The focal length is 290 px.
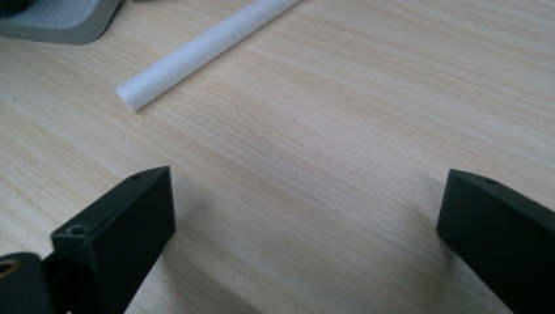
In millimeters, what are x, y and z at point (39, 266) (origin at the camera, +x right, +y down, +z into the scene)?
(-39, 18, 47)

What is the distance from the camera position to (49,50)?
0.14 metres

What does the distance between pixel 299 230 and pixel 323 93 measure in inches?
2.43

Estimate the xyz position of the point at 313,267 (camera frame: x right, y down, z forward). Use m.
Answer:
(0.012, 0.036, 0.093)

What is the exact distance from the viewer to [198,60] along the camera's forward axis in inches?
5.01

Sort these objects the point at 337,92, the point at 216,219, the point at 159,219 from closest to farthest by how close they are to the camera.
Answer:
1. the point at 159,219
2. the point at 216,219
3. the point at 337,92

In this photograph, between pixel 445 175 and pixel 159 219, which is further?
pixel 445 175

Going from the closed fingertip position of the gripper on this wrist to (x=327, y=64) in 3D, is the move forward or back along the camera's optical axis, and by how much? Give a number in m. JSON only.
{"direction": "forward", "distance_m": 0.021}

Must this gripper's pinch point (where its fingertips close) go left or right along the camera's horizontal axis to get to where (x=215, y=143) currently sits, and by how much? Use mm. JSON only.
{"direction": "left", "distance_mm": 34}

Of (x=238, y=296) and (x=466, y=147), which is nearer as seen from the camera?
(x=238, y=296)

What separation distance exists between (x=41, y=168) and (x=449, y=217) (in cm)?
14.4

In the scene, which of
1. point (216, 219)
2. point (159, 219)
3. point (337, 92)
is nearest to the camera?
point (159, 219)

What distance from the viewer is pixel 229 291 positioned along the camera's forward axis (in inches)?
3.54

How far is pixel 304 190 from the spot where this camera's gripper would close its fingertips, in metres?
0.009

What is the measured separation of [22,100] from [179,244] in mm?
101

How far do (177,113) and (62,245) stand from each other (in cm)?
7.9

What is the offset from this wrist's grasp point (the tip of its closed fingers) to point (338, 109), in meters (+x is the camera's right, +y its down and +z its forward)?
(0.017, -0.027, 0.010)

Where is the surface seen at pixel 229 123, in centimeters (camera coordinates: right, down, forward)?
(-2.0, -1.4, 11.9)

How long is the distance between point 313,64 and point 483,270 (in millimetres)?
102

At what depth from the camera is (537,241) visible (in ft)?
0.18

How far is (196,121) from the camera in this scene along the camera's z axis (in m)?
0.12

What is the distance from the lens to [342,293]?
8.9 cm

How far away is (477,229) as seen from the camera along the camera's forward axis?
2.75 inches

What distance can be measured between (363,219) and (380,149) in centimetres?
3.0

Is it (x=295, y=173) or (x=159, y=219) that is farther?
(x=295, y=173)

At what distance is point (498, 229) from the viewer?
6.4 centimetres

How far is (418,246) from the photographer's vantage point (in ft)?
0.31
